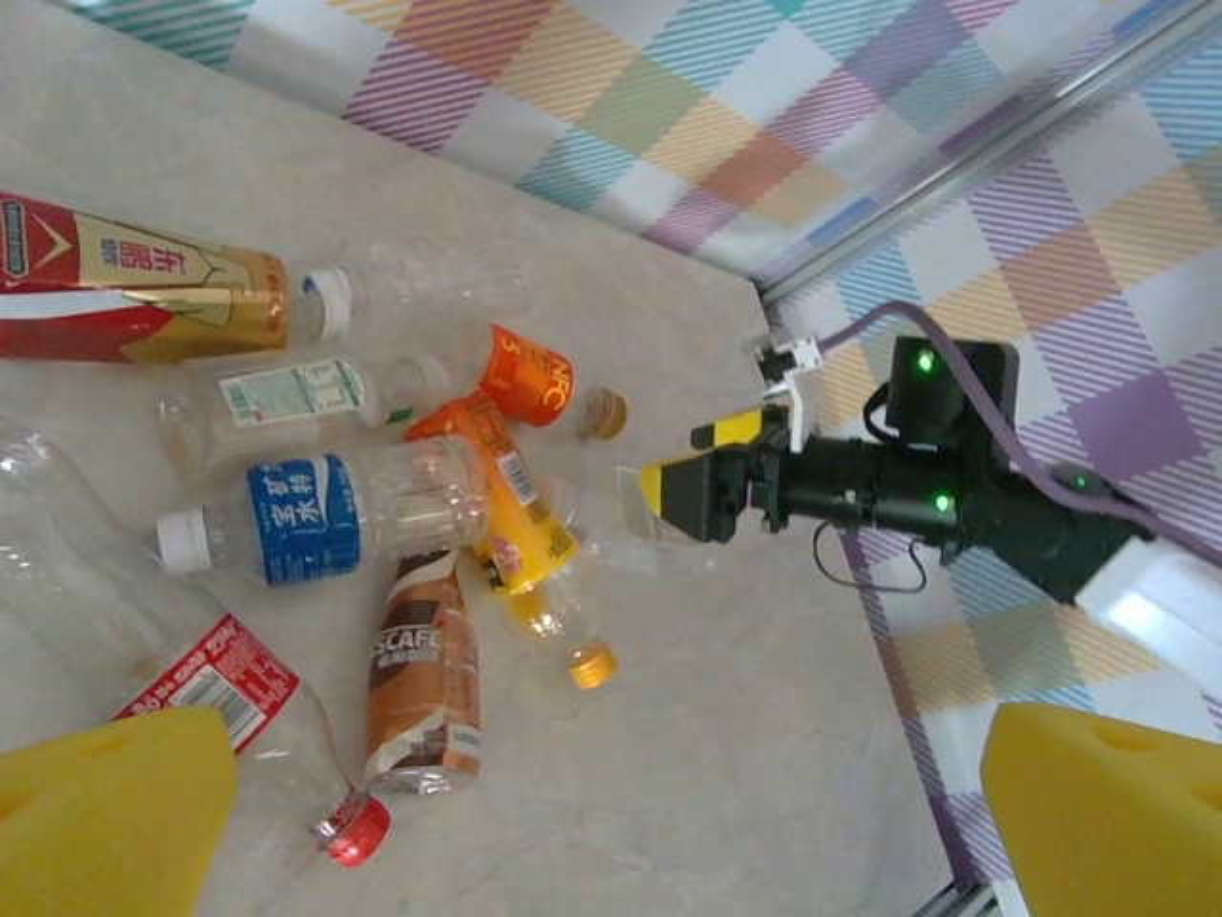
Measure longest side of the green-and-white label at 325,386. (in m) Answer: Around 0.073 m.
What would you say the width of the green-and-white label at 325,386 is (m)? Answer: Around 0.027 m.
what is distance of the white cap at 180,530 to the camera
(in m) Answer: Around 0.356 m.
